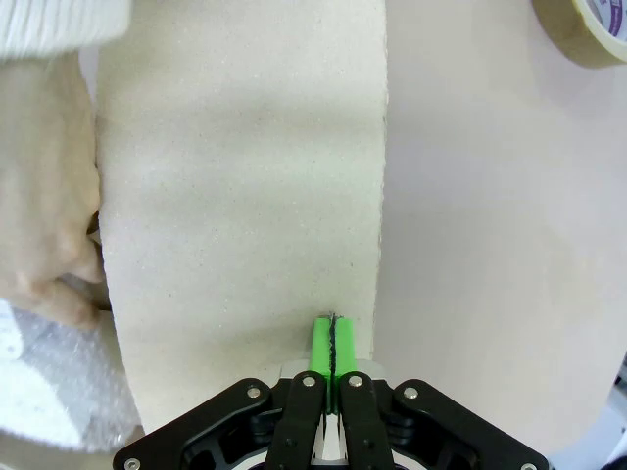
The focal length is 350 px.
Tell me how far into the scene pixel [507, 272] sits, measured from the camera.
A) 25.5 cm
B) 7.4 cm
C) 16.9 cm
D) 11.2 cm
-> A
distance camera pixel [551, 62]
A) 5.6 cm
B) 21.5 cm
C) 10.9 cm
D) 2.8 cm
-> B
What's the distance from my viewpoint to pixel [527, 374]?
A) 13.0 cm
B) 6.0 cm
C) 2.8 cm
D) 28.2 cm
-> D
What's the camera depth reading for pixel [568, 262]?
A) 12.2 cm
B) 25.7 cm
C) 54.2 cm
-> B
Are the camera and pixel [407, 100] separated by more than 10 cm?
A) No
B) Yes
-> B
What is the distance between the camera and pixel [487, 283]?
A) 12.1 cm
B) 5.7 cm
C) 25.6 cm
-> C
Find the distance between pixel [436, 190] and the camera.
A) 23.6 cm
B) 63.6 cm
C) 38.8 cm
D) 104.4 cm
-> A
